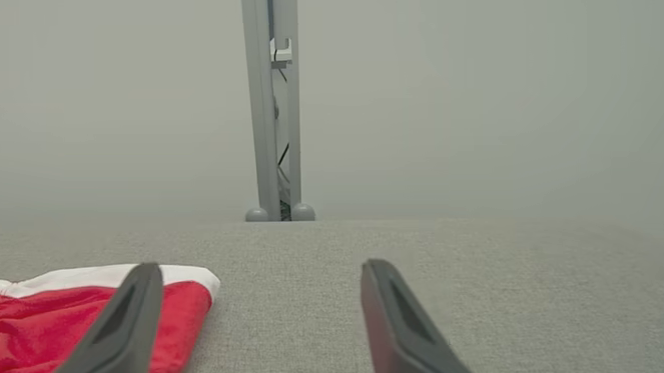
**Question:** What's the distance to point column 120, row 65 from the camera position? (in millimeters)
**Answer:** 708 millimeters from the camera.

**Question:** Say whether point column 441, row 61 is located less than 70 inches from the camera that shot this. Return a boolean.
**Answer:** True

